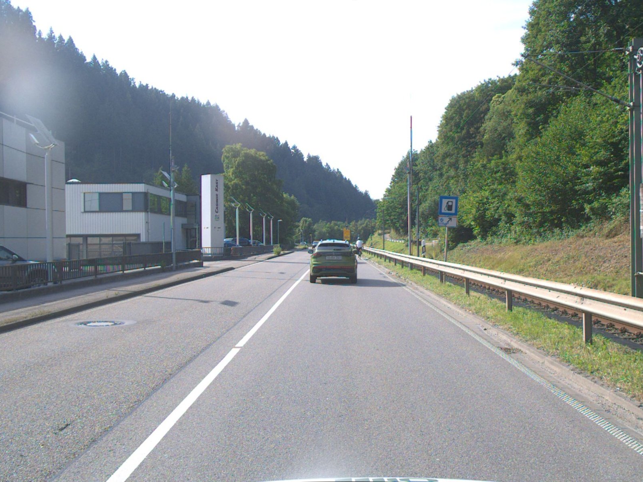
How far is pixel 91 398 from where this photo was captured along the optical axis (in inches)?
246

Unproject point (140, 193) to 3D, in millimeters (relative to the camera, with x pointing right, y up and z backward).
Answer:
(-15071, 3761, -54978)

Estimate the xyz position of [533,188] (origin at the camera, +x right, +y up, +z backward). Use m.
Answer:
(13.61, 3.19, -40.99)

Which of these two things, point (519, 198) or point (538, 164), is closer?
point (538, 164)

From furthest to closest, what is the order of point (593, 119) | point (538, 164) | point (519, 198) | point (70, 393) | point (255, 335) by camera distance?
point (519, 198) → point (538, 164) → point (593, 119) → point (255, 335) → point (70, 393)

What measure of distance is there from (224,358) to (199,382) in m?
1.43

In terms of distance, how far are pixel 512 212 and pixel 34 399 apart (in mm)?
48998

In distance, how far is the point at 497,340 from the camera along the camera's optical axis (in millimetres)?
10208

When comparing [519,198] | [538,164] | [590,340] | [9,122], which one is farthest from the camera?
[519,198]

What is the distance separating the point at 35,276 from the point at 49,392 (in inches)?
434

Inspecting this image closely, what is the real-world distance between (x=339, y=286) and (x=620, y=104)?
10491 millimetres

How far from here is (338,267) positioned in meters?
22.3

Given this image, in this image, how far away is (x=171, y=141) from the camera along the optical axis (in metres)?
29.5

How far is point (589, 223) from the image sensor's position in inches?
1450

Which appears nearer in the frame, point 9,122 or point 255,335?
point 255,335

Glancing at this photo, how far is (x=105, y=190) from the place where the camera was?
54937mm

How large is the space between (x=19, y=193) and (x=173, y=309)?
22622mm

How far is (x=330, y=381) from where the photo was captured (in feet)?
23.4

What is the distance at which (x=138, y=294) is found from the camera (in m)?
18.0

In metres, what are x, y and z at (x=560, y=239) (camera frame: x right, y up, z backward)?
(15.02, 0.05, -40.23)

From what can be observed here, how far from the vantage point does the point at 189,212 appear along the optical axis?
245 feet

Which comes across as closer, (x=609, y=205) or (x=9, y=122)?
(x=9, y=122)

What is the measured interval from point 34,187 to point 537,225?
3205 centimetres
